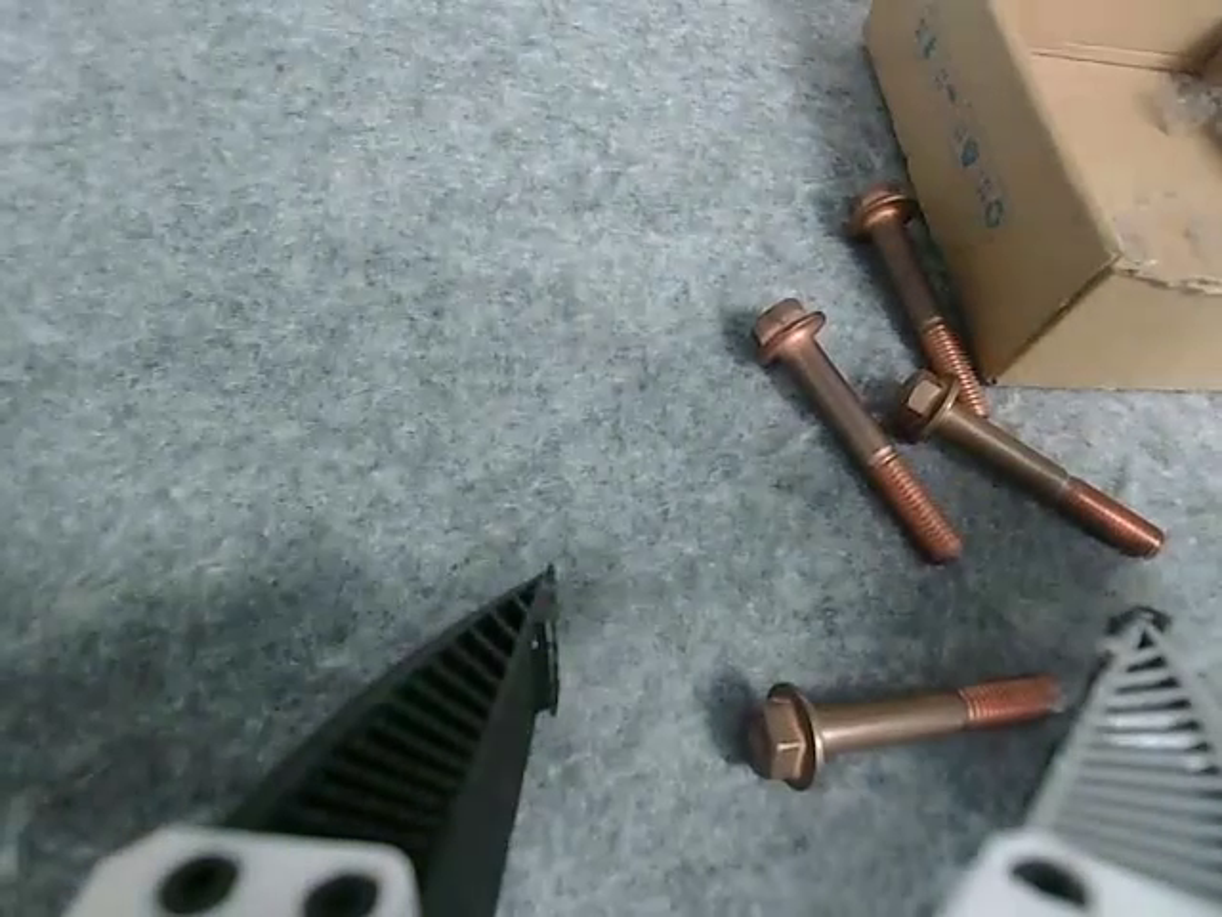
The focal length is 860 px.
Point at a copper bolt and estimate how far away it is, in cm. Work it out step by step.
Location: (930, 411)
Edges: (903, 393), (1164, 533)
Size in pixels = sqrt((1164 - 903)**2 + (533 - 393)**2) = 296 px
True size ~ 7.0 cm
Distance = focal length * true size / size in pixels = 860 * 7.0 / 296 = 20.3 cm
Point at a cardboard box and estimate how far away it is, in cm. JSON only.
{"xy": [1075, 211], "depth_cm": 19.8}
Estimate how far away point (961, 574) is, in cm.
19.7
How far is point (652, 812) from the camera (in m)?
0.16
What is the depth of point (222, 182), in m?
0.21
